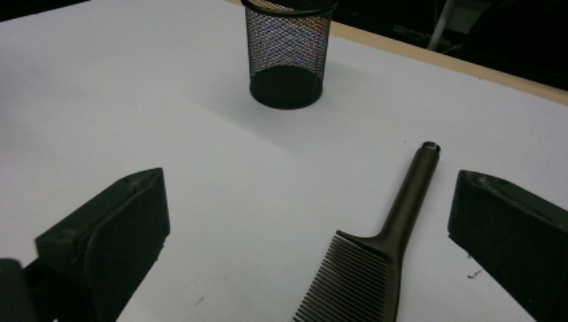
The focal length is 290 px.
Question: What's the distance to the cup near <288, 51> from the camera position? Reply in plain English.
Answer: Roughly 26.2 cm from the viewpoint.

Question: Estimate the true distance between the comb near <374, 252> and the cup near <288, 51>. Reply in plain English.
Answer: I'd say 18.2 cm.

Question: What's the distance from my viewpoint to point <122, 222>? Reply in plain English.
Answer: It's about 6.4 cm away.

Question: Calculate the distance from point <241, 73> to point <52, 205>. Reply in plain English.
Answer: My estimate is 23.2 cm.

